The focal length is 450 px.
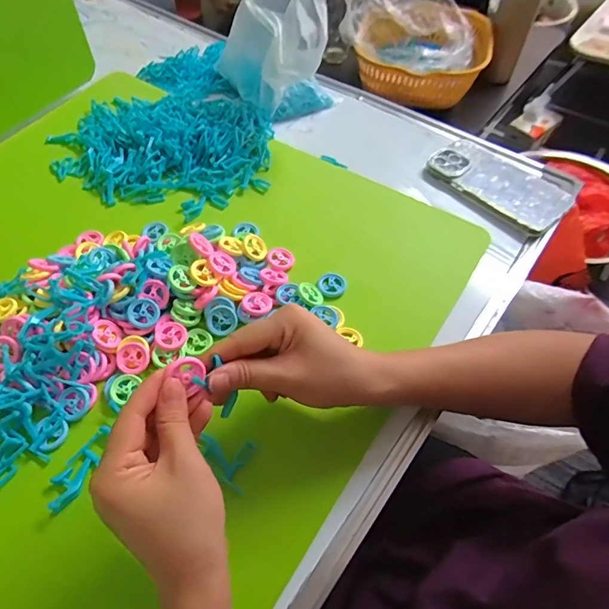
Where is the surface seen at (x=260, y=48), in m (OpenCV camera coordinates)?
(-0.060, -0.330, 0.594)

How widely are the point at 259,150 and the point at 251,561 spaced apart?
0.454 meters

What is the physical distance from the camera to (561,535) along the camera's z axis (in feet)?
0.983

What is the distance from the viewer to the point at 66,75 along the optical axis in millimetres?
633

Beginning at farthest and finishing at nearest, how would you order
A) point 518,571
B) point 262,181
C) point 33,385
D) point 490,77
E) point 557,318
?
point 490,77 > point 557,318 > point 262,181 > point 33,385 > point 518,571

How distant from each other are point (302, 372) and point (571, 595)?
0.204m

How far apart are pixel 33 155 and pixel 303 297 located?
1.309 feet

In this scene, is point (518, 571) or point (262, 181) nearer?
point (518, 571)

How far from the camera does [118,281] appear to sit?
1.393 ft

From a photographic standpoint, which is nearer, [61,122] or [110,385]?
[110,385]

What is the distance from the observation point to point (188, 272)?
1.424 ft

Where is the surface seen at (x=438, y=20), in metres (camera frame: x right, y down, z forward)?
(0.230, -0.491, 0.820)

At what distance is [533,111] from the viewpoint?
1266 millimetres

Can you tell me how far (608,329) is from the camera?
0.604 meters

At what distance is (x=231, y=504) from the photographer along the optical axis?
33.9 cm

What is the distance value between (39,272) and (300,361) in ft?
0.939

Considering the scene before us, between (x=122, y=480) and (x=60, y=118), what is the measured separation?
0.538 metres

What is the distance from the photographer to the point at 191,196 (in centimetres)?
53.1

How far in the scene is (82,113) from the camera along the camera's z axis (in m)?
0.600

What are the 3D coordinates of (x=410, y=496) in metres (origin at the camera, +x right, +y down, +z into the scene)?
(0.104, 0.193, 0.446)

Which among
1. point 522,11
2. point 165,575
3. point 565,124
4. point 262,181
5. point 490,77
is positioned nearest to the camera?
point 165,575

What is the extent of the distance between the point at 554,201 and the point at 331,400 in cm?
38.5

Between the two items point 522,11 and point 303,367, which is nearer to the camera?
point 303,367
